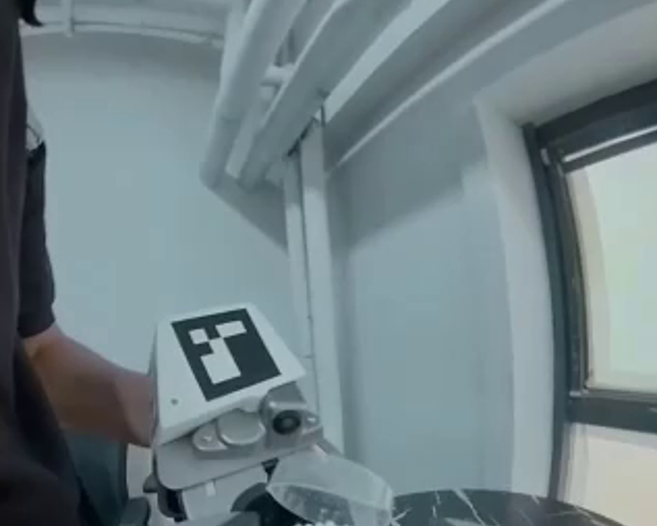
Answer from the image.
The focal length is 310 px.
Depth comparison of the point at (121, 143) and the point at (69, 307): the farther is the point at (121, 143).
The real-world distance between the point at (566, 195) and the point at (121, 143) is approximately 1.86m.
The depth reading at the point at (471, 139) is 0.85m.
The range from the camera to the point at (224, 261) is 1.55m.
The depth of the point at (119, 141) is 1.45m.
